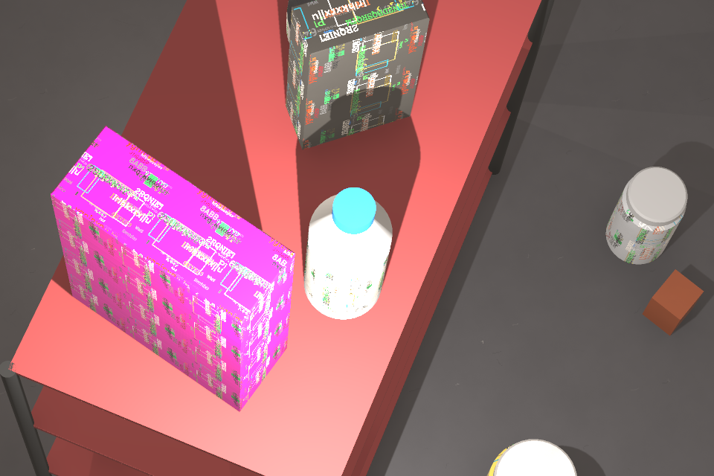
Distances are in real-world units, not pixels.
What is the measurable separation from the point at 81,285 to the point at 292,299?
163 millimetres

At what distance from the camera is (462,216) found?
201.2 centimetres

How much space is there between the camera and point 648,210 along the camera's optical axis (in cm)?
206.5

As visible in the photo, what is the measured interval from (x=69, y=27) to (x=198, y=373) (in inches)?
28.78

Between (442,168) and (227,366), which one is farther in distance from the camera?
(442,168)

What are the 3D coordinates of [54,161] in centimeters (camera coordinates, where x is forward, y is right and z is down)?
(218.0, -30.3, -7.6)

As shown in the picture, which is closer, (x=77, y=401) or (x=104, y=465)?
(x=77, y=401)

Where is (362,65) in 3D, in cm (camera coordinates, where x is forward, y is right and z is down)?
(157.3, 0.4, -12.5)

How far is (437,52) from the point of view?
172.5 cm

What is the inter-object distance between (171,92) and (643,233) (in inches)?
22.92

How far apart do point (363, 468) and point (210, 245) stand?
70.0 centimetres

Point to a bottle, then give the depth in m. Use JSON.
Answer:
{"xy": [346, 253], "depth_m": 1.529}

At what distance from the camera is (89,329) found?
1.632m

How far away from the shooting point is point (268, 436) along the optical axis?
1.612 metres

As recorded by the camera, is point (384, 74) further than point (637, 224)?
No

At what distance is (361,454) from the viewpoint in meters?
1.931

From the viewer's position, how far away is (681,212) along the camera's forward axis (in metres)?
2.068

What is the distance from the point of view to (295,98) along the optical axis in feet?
5.392
